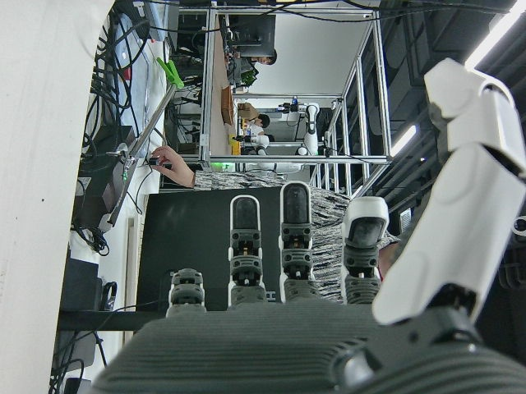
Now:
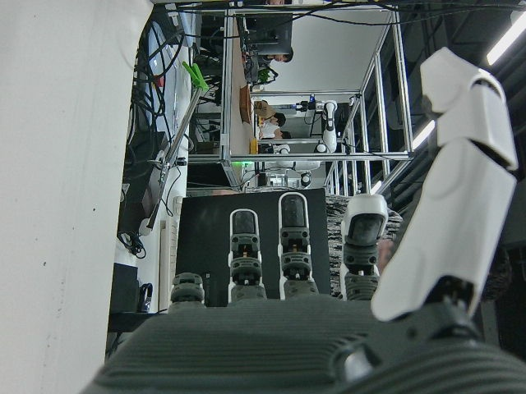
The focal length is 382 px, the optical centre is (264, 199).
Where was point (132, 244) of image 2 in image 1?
[95, 240]
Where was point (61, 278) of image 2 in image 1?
[0, 270]
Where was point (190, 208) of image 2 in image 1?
[156, 204]
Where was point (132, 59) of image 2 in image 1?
[93, 47]
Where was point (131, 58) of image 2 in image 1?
[91, 46]
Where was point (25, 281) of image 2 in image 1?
out of view
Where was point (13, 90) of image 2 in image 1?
out of view
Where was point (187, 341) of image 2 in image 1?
on the gripper
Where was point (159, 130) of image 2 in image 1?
[125, 123]
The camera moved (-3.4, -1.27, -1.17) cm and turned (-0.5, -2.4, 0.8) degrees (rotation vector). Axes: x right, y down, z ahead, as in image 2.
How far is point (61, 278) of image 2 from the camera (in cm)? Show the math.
In image 1: (0, 270)
Lens distortion: small
Without the rotation = (0, 270) rotated by (0.5, 2.4, -0.8) degrees = (24, 268)
Shift in x = 24 - 61 = -37 px
Pixels from centre = 24 - 264 = -240 px
Depth = (focal length * move right - pixels from centre * move ahead) / shift = (382 * (-3.4) - (-240) * (-1.17)) / (-37) = (-1298.8 - 280.8) / (-37) = -1579.6 / (-37) = 42.7 cm
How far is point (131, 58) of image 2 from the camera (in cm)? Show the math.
In image 1: (91, 46)
Lens distortion: small
Without the rotation = (91, 46) rotated by (0.5, 2.4, -0.8) degrees = (107, 47)
Shift in x = 107 - 131 = -24 px
Pixels from centre = 107 - 264 = -157 px
Depth = (focal length * move right - pixels from centre * move ahead) / shift = (382 * (-3.4) - (-157) * (-1.17)) / (-24) = (-1298.8 - 183.69) / (-24) = -1482.49 / (-24) = 61.8 cm
